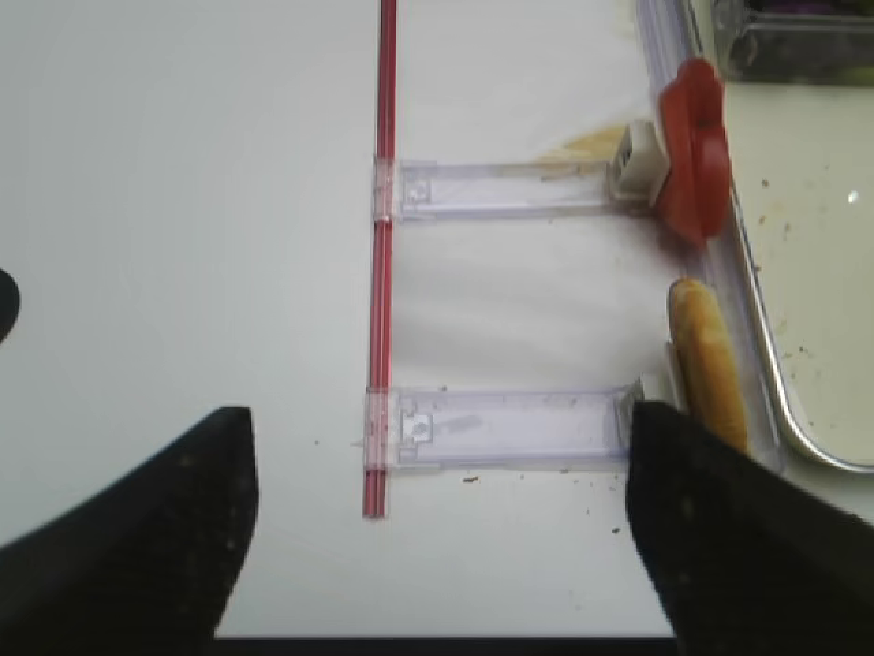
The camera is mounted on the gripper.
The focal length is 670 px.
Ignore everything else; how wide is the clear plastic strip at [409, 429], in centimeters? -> 3.5 centimetres
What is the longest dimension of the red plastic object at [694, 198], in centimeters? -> 8.8 centimetres
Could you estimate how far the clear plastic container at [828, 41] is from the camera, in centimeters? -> 36.9 centimetres
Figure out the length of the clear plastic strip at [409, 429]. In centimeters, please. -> 12.1 centimetres
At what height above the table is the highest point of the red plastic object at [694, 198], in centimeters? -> 6.7 centimetres
